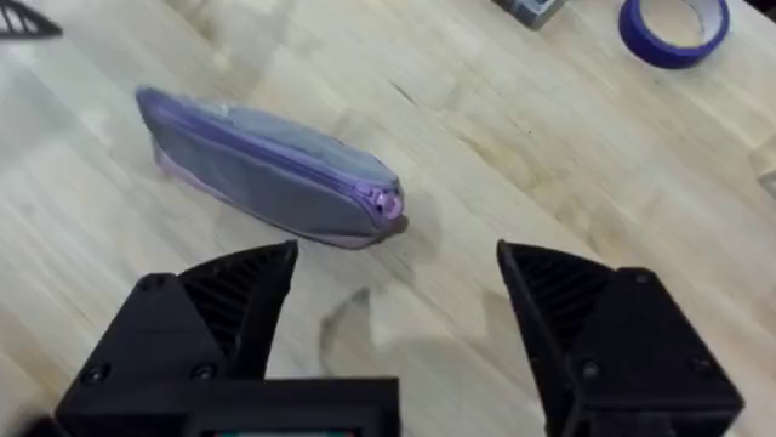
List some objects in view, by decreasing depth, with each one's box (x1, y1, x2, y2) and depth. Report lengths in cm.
- blue tape roll: [620, 0, 730, 69]; 41.8 cm
- purple pencil case: [136, 87, 404, 249]; 31.9 cm

